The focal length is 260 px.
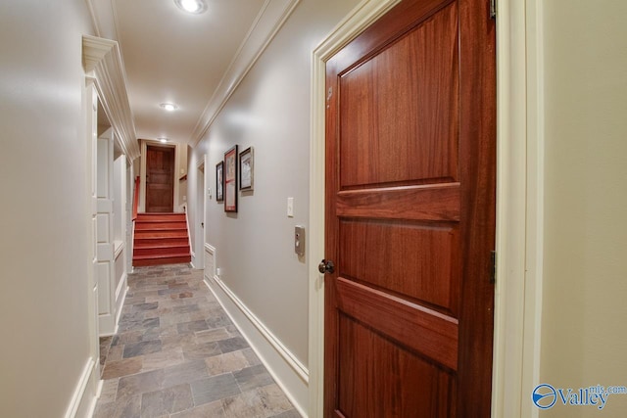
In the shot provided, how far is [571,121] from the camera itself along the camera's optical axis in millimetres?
574

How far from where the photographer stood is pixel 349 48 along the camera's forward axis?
1.18 metres

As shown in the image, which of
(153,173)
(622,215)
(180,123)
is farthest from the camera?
(153,173)

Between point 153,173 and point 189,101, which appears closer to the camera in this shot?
point 189,101

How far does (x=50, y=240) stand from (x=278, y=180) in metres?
1.18

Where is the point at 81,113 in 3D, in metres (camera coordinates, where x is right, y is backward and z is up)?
(-1.36, -1.53, 0.56)

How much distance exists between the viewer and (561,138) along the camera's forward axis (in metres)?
0.59

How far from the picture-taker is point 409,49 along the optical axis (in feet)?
2.99

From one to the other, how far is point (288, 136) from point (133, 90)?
2.97 metres

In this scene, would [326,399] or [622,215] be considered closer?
[622,215]

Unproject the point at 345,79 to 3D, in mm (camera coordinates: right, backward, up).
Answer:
(147, -1211, 598)

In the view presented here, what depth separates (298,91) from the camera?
1620mm

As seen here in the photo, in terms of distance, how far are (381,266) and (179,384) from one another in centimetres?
171

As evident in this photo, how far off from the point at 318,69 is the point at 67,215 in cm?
145

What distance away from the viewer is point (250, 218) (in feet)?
7.91

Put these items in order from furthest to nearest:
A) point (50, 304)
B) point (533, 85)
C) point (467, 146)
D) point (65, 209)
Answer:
1. point (65, 209)
2. point (50, 304)
3. point (467, 146)
4. point (533, 85)

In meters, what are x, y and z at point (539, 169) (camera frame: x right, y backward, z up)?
(0.53, -0.62, 0.09)

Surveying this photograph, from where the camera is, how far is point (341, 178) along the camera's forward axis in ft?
4.04

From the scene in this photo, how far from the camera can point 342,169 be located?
1.23m

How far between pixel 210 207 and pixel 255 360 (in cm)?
268

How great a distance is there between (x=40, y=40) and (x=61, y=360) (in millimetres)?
1288

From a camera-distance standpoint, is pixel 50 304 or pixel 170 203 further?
pixel 170 203

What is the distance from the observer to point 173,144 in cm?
804
